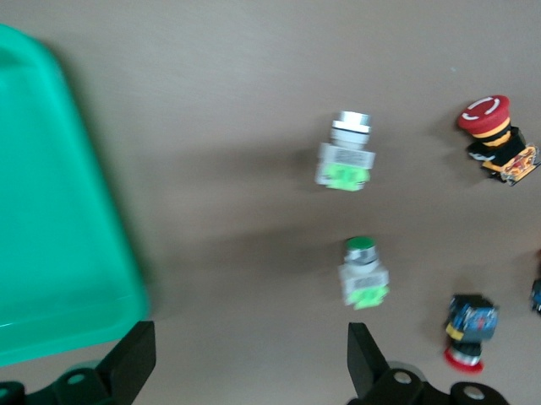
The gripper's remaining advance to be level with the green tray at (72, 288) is 14.8 cm.
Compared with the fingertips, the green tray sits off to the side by 18.5 cm to the left.
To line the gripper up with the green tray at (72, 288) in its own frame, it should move 18.5 cm to the left and 3.1 cm down.
